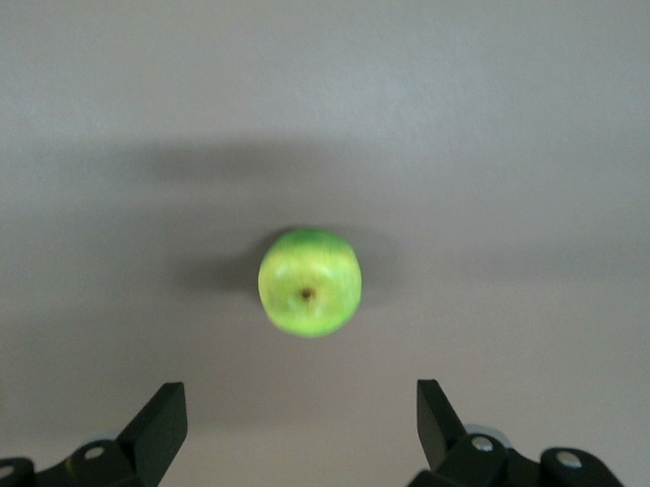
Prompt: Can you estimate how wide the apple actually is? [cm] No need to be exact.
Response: 8

